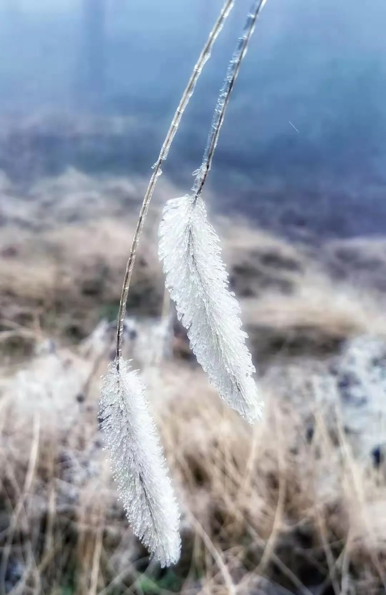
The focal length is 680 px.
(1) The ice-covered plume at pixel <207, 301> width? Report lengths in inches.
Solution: about 0.7 inches
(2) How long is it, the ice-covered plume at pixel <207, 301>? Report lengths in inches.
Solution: about 2.7 inches
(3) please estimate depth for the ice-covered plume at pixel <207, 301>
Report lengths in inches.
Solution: about 7.9 inches
